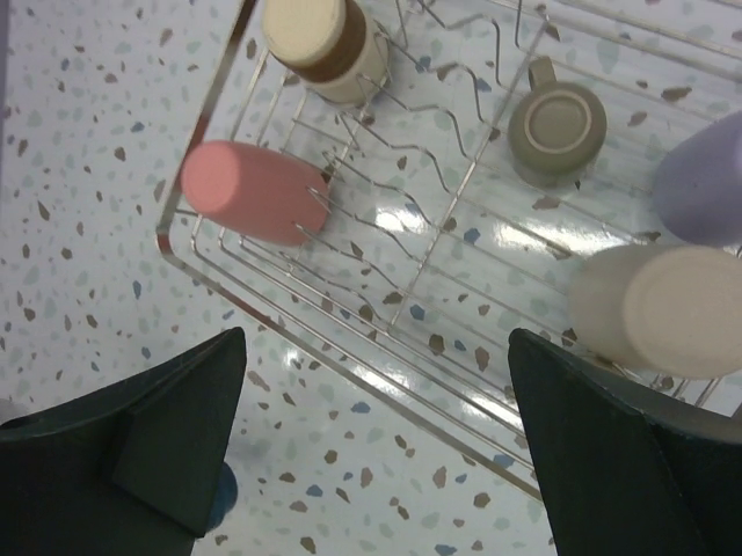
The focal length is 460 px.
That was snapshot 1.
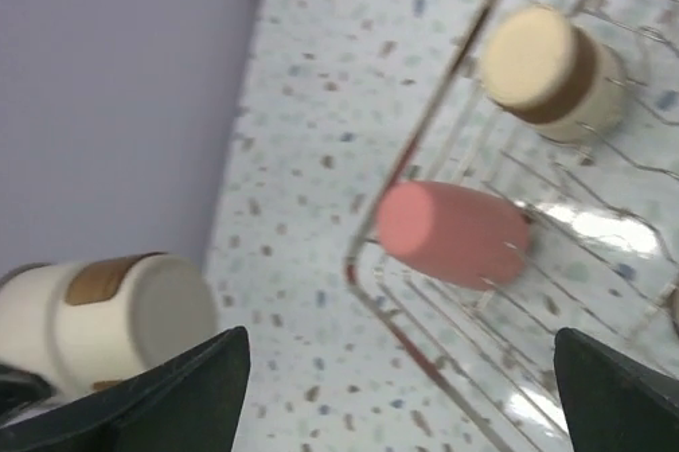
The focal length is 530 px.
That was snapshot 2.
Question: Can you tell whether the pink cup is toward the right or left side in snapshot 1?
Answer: left

